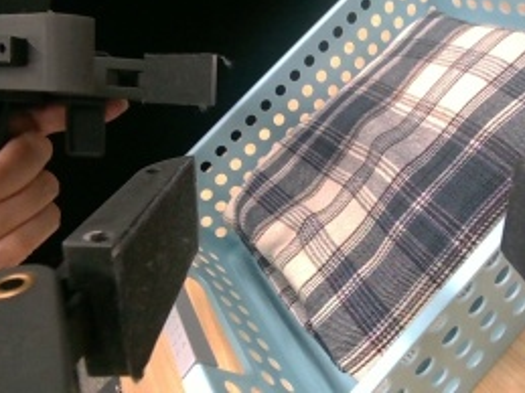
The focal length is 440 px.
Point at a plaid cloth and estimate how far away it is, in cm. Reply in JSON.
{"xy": [365, 205], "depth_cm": 22.7}
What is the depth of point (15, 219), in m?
0.209
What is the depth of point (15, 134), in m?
0.211
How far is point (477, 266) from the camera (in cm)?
14.4
